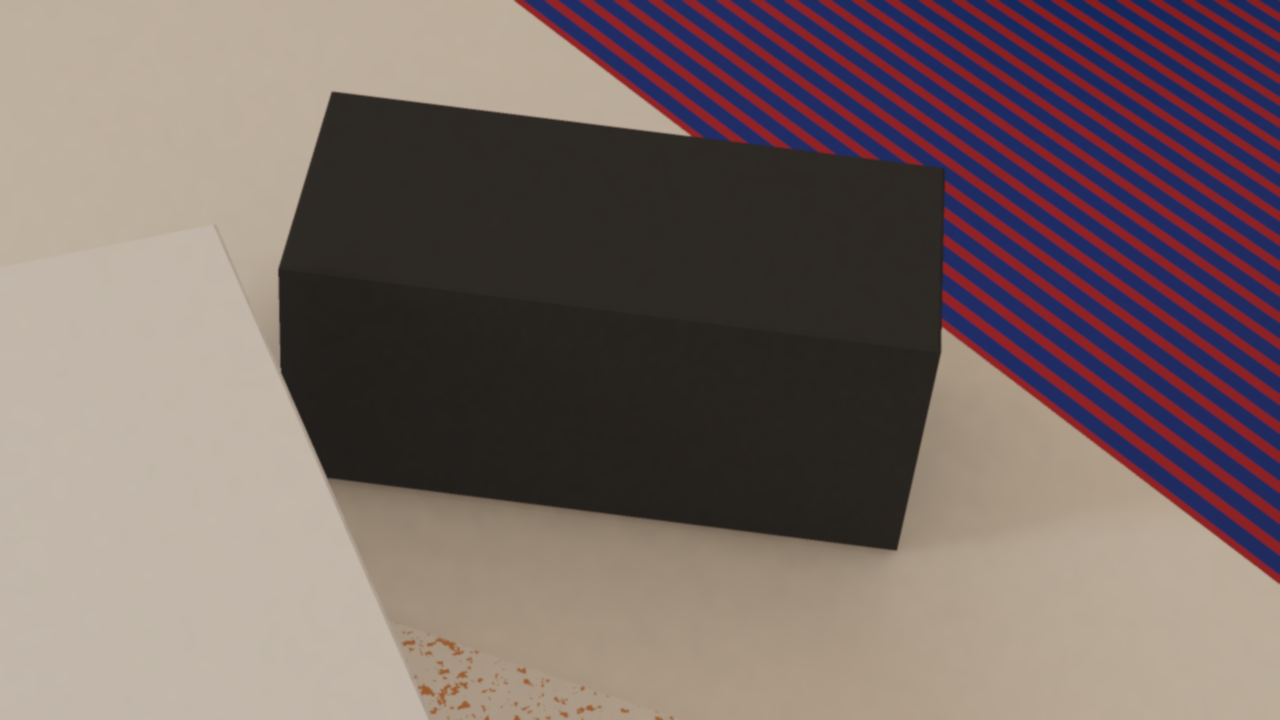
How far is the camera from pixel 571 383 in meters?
0.537

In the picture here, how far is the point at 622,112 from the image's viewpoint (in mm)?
665

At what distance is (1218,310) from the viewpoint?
63.56 inches

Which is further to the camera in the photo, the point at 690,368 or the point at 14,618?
the point at 690,368

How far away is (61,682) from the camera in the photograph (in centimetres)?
42.3

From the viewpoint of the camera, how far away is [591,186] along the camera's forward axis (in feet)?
1.799

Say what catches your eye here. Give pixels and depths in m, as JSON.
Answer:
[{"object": "box", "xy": [614, 319], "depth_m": 0.524}]

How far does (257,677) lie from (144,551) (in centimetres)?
3.4

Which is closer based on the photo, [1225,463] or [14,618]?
[14,618]

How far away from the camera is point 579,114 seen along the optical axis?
0.663 meters

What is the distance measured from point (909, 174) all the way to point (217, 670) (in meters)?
0.205

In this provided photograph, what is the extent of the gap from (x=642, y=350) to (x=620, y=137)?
0.056 meters

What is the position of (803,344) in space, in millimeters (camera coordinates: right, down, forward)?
(33, -3, 523)

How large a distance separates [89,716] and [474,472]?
0.153 meters

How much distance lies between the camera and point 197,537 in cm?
44.8

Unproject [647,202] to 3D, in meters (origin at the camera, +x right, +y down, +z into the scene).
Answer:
(0.002, -0.033, 0.546)

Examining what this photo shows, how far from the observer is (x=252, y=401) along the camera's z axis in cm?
47.2

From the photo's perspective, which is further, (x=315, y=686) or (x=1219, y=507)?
(x=1219, y=507)
